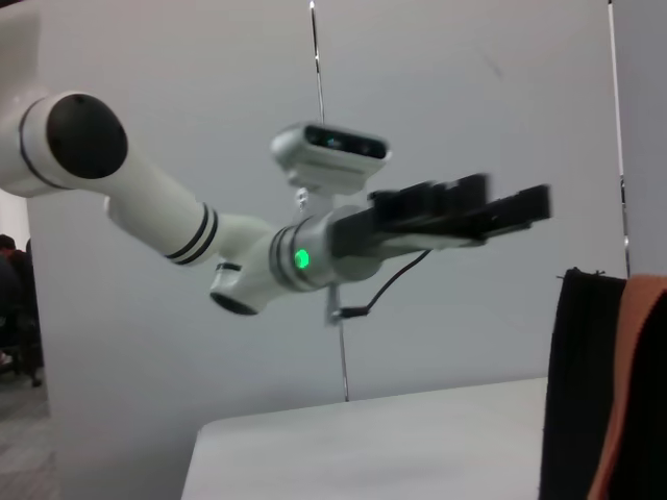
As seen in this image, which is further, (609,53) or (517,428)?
(609,53)

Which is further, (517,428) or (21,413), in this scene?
(21,413)

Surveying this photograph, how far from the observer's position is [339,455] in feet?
2.062

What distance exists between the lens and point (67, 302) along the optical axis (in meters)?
0.821

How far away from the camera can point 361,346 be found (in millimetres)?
851

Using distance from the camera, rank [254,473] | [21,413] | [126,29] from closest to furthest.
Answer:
[254,473] < [126,29] < [21,413]

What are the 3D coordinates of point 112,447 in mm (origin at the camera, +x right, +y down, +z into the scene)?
(-298, 256, 830)

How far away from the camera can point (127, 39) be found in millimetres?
810

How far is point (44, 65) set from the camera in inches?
31.43

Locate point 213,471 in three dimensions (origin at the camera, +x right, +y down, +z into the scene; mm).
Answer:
(-124, 214, 619)

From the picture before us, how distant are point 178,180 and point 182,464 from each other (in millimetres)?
373

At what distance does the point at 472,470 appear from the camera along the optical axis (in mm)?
566

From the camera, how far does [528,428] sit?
0.659 m

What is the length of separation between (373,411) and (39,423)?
2.954 m

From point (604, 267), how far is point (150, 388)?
63.5 centimetres

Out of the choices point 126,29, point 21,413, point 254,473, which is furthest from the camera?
point 21,413

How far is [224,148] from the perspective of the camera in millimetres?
825

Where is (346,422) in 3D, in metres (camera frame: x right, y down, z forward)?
(0.007, 0.198, 0.731)

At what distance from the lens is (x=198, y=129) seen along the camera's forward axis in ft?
2.694

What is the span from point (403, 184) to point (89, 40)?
17.41 inches

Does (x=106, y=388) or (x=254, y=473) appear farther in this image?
(x=106, y=388)

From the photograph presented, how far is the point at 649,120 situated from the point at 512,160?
17.6 cm

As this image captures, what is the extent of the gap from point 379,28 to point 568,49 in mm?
258
